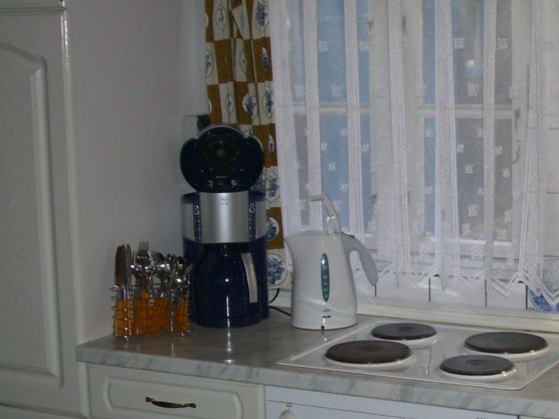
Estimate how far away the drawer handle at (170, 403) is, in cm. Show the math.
Edges: (146, 401), (195, 407)
True size ~ 11.5 cm
Apparent size = sqrt((195 - 146)**2 + (407 - 401)**2) = 49 px
Focal length ~ 1320 px
Distance from the camera = focal length * true size / apparent size = 1320 * 11.5 / 49 = 309.8 cm
